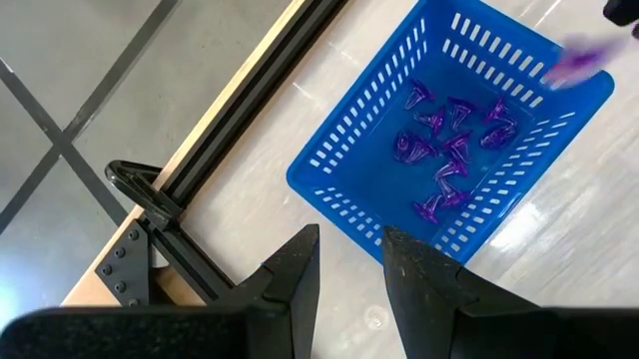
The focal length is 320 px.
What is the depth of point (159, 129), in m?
1.310
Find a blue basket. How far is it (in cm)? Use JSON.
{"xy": [460, 48], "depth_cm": 21.7}
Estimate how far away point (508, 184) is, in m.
0.186
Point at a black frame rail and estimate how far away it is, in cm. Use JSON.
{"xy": [130, 280], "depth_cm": 27.0}
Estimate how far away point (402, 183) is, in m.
0.238
